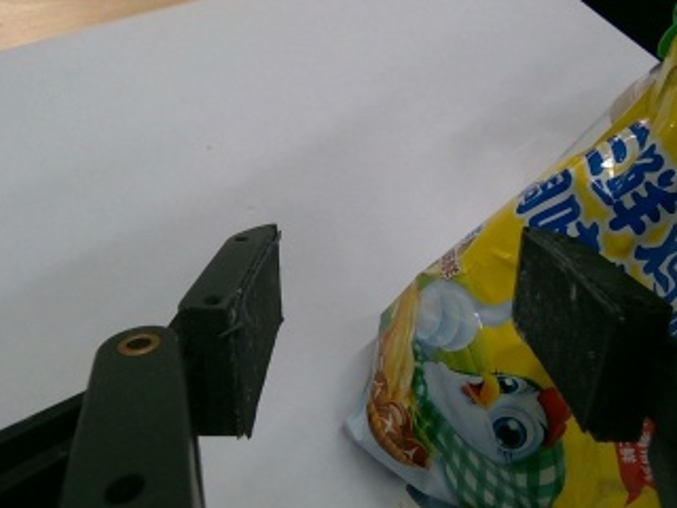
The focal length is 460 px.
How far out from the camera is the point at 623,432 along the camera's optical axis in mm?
75

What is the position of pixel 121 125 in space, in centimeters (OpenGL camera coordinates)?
(-12.2, 7.2, -26.2)

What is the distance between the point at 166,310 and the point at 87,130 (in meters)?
0.116

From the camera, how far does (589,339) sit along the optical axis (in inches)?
2.98

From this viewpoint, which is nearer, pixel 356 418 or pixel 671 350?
pixel 671 350

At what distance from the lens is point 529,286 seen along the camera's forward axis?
9.9cm

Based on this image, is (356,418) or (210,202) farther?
(210,202)

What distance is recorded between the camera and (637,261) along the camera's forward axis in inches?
4.73

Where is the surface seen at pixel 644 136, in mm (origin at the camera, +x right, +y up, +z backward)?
(87, 33, -127)

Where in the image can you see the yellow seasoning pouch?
[646,212]

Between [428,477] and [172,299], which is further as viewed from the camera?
[172,299]

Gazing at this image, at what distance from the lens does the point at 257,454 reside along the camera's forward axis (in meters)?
0.194

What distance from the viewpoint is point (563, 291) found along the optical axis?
0.084 meters

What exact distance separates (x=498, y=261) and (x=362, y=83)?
22.9 centimetres

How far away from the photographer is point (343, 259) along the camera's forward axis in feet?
0.841

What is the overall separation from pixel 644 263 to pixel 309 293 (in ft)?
0.509

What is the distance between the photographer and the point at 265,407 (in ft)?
0.671

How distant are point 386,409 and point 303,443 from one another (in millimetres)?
45
